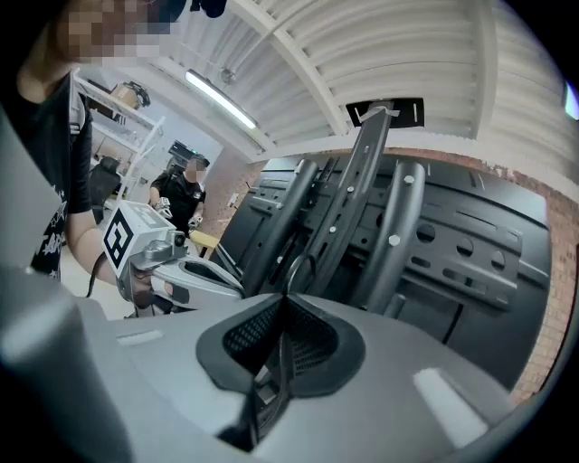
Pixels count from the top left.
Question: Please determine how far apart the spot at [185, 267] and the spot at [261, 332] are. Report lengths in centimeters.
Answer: 13 centimeters.

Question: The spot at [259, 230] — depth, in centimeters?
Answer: 50 centimeters.

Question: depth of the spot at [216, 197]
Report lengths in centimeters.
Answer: 323 centimeters.

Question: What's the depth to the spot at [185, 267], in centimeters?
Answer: 14 centimeters.

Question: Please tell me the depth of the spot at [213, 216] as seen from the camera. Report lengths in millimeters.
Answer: 2922 millimeters.

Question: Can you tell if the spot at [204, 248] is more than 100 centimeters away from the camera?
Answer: Yep.

